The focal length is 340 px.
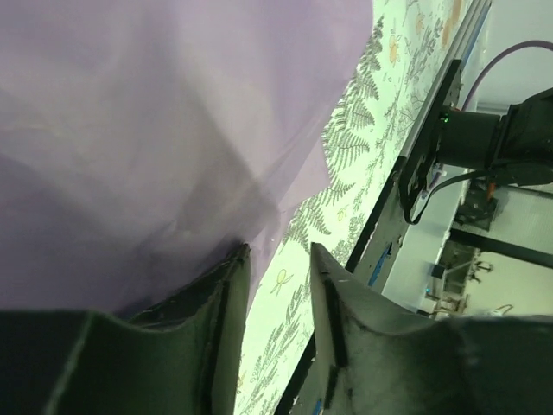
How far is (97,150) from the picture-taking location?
0.293 feet

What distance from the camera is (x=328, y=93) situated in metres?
0.179

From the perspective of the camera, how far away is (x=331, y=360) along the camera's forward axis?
0.312 feet

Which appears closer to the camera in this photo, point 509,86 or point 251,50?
point 251,50

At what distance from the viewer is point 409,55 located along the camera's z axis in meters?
0.278

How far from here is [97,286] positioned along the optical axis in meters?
0.099

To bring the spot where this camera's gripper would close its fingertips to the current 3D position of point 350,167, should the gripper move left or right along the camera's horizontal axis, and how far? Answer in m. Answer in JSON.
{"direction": "right", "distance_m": 0.049}

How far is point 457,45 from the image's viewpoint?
407 millimetres

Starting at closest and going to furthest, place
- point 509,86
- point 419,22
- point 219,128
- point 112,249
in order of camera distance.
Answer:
point 112,249 < point 219,128 < point 419,22 < point 509,86

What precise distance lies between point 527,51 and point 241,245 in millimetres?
658

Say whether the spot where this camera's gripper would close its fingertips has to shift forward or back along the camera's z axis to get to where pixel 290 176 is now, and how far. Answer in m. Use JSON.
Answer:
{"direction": "forward", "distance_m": 0.022}

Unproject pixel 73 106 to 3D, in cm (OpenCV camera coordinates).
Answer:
(-5.1, -2.5, 8.1)

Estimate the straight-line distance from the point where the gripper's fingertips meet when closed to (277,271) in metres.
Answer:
0.042

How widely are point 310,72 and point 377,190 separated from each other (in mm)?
160

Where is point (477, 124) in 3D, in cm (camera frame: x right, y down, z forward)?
(20.9, -9.0, 35.9)

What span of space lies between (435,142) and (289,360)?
0.278 m

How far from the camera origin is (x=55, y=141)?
0.264 feet

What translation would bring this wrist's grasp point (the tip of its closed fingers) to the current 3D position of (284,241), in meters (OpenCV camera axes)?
(0.004, -0.002, 0.035)

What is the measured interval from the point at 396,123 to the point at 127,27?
251 mm

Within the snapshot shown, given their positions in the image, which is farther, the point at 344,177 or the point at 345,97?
the point at 344,177

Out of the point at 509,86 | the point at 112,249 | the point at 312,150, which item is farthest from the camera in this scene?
the point at 509,86

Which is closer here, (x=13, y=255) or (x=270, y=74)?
(x=13, y=255)

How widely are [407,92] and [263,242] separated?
213mm

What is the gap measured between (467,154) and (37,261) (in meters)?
0.389

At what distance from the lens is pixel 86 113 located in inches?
3.33

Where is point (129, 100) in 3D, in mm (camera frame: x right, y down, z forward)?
(-42, -30, 93)

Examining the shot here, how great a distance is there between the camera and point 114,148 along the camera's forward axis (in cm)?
9.3
